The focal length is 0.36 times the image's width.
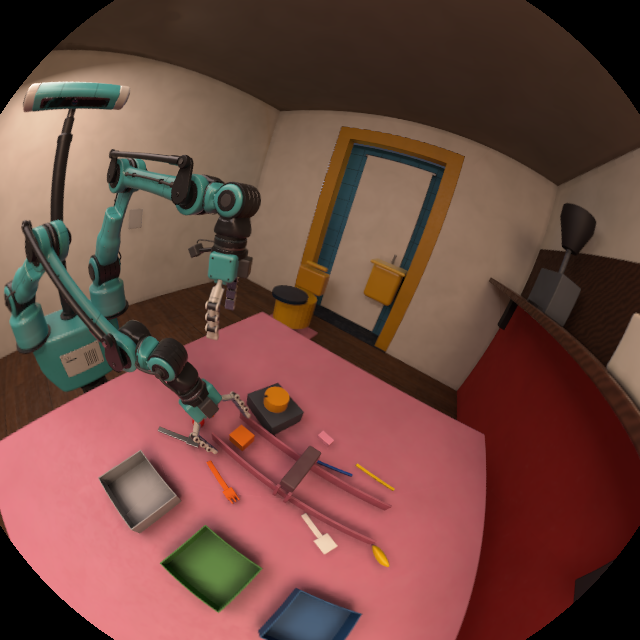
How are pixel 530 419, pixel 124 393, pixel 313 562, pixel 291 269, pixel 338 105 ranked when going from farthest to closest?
pixel 291 269 > pixel 338 105 > pixel 530 419 > pixel 124 393 > pixel 313 562

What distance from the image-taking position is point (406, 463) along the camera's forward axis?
0.571 m

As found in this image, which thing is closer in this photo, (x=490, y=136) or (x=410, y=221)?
(x=490, y=136)

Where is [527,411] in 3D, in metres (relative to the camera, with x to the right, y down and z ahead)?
(1.244, 0.548, 0.893)

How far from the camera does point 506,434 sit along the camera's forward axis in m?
0.982

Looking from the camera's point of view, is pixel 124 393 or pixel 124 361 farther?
pixel 124 393

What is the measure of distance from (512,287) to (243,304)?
9.903 feet

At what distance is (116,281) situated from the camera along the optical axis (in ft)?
1.892

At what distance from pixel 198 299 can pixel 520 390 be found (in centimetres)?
321.8

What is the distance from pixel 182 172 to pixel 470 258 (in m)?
2.361

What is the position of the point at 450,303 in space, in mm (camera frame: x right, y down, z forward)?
(1350, -171, 2104)

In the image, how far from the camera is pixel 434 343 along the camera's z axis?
231.0cm

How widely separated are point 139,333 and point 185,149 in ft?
7.974

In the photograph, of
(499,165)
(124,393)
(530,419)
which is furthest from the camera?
(499,165)

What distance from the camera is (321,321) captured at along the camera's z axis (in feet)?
9.373

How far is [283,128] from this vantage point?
90.63 inches

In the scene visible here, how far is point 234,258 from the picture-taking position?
36.7 cm

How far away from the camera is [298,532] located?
0.346 metres

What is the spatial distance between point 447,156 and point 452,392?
256.1cm

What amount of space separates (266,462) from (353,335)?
7.674ft

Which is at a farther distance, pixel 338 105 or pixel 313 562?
pixel 338 105

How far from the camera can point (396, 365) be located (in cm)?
245.7

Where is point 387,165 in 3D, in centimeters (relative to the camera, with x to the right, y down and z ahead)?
(77.4, -177.1, 213.6)
